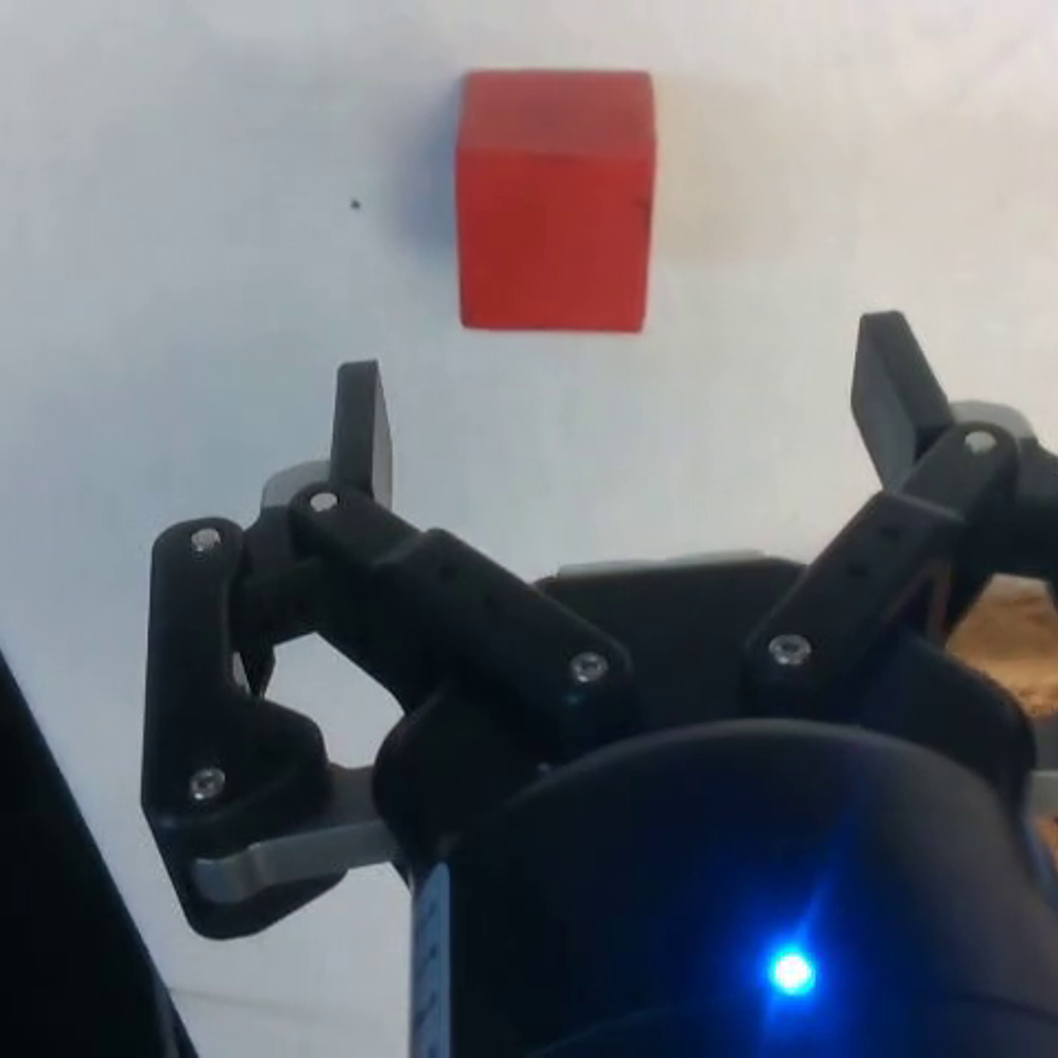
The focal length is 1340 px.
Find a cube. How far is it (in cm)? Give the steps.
Location: (556, 199)
Endpoints: (557, 71), (557, 329)
Size in the image = 329 − 71 = 258 px
Actual size ≈ 6.6 cm
Distance from the camera = focal length × actual size ÷ size in the image = 1340 × 6.6 ÷ 258 = 34.3 cm
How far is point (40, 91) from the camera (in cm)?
36.8
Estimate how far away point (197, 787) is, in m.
0.141
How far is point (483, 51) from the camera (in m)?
0.350
